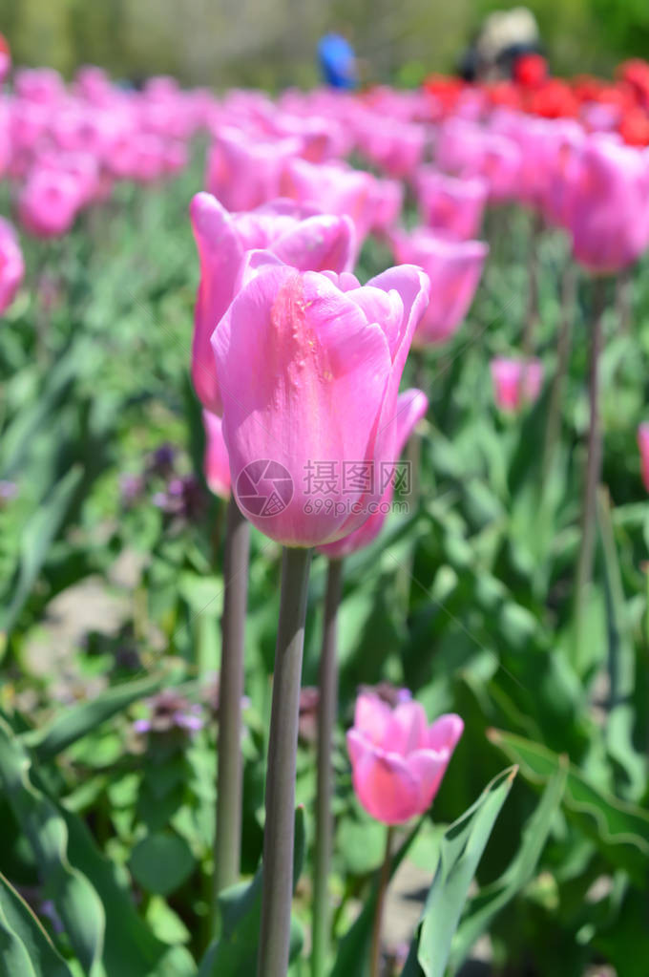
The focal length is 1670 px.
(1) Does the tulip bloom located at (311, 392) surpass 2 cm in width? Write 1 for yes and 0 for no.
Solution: 1
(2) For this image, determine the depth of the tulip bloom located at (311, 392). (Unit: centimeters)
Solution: 40.1 cm
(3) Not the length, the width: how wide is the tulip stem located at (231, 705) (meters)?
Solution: 0.006 m
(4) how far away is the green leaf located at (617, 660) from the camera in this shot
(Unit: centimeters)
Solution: 73.4 cm
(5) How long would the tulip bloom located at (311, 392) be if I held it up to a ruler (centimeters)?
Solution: 6.6 cm
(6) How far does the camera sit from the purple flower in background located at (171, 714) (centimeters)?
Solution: 60.2 cm
